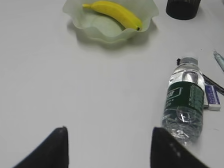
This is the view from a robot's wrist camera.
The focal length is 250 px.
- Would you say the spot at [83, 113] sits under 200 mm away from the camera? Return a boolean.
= False
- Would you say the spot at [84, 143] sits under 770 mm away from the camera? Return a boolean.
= True
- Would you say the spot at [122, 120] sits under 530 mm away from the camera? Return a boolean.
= True
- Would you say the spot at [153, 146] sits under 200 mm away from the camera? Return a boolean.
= True
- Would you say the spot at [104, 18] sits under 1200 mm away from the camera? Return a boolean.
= True
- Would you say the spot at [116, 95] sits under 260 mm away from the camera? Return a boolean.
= False
